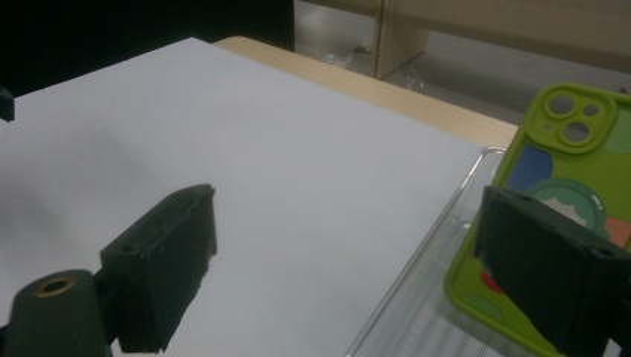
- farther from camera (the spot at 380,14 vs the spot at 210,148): The spot at 380,14
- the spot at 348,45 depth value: 220 cm
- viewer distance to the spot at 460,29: 146 cm
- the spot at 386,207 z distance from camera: 28 cm
